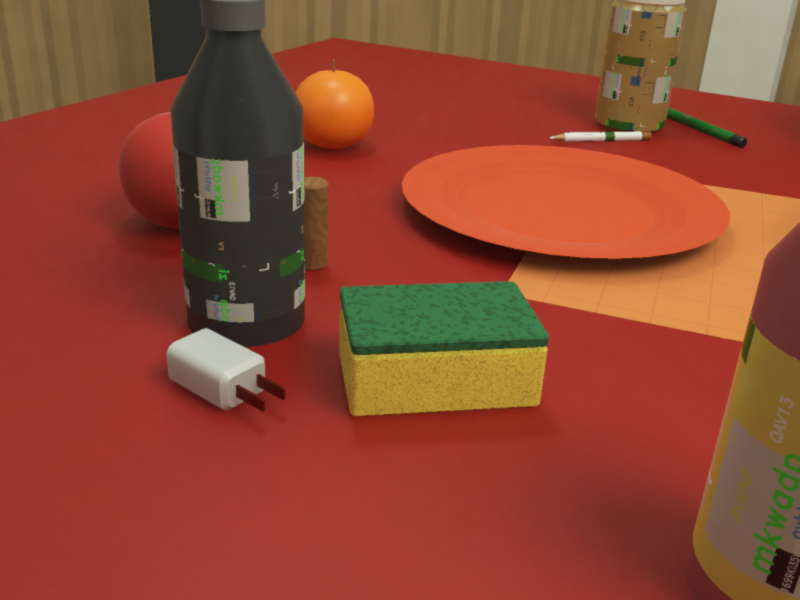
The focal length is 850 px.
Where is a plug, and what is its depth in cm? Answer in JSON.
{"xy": [220, 370], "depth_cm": 38.9}
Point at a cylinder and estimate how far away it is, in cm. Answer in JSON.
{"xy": [316, 223], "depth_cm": 52.3}
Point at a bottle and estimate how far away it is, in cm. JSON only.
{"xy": [240, 182], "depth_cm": 40.9}
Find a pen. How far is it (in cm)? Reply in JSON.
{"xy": [707, 128], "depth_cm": 86.1}
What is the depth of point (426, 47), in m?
3.439
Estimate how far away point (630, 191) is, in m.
0.683
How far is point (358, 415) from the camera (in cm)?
39.5
